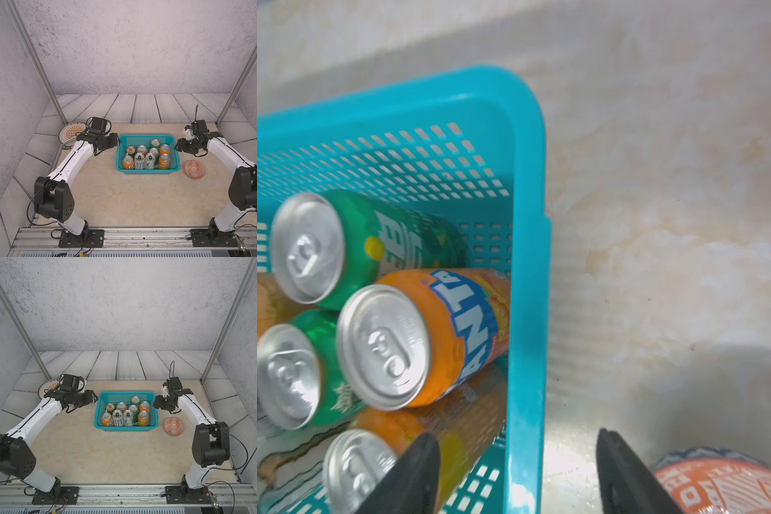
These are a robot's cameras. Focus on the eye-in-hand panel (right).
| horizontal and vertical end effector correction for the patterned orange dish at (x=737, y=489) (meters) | right by 0.10 and down by 0.06 |
